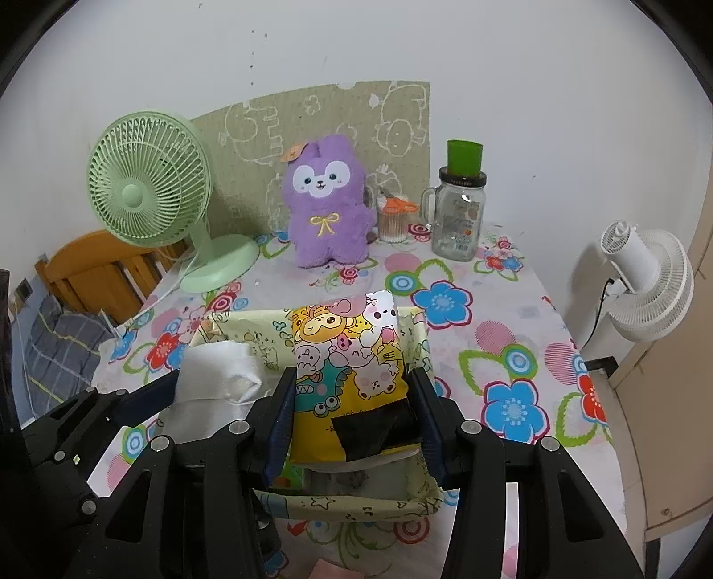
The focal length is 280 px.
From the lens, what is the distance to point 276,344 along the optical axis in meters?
0.24

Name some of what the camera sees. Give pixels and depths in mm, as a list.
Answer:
- colourful cartoon-printed pack [352, 356]: 111 mm
- white pack [214, 373]: 115 mm

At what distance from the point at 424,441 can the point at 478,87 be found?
20.75 inches

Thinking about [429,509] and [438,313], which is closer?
[429,509]

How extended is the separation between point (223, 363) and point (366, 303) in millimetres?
74

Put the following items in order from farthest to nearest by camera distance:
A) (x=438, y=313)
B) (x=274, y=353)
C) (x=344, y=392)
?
(x=438, y=313) → (x=274, y=353) → (x=344, y=392)

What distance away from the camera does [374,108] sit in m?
0.38

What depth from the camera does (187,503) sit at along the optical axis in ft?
0.18

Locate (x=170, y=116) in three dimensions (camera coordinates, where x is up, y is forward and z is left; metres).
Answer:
(0.230, 0.217, 0.224)

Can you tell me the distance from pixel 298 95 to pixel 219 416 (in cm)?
48.6

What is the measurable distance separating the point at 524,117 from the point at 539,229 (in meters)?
0.26

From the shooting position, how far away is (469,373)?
0.27 meters

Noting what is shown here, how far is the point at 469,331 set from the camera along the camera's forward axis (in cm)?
31.3

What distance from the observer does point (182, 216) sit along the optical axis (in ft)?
1.04

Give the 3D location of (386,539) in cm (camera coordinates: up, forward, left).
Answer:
(-19.1, 16.1, -2.6)

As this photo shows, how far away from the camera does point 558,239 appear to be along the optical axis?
0.51 metres

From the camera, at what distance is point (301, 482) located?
0.585 feet

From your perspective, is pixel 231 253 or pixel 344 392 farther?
pixel 231 253
